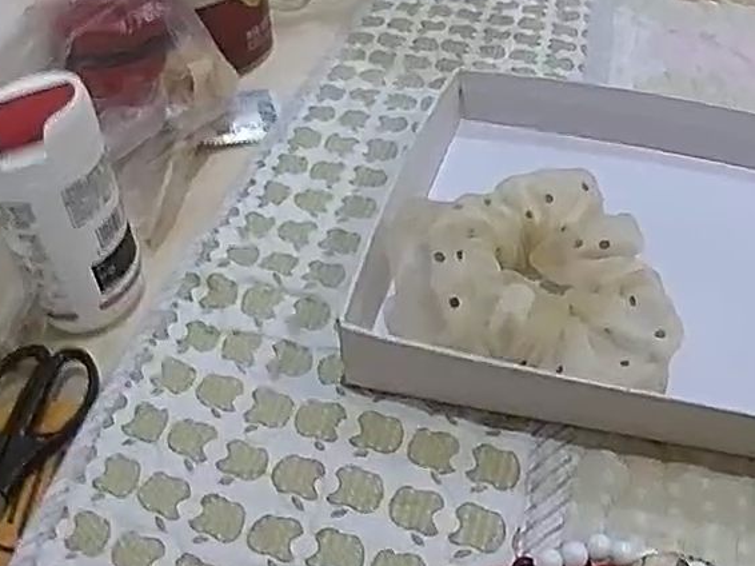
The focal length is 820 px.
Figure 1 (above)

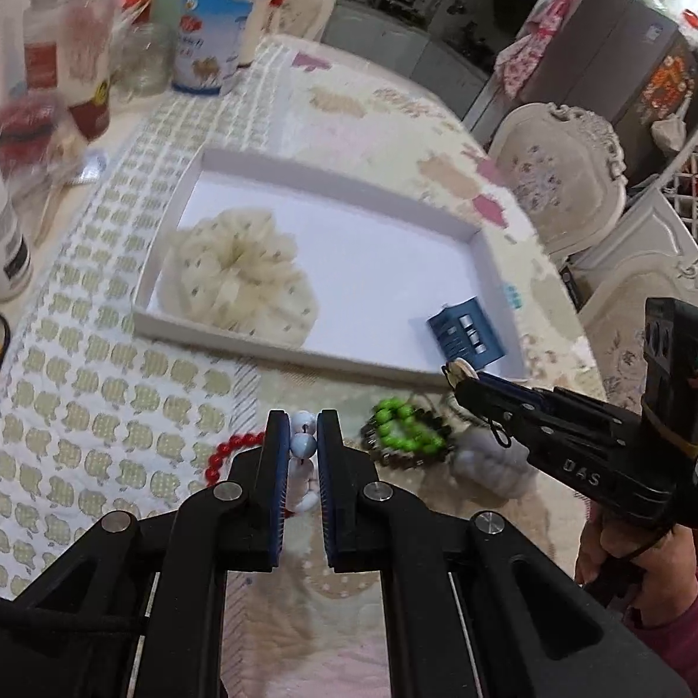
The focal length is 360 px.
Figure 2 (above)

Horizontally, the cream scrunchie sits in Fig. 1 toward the right.
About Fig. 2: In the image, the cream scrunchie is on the left.
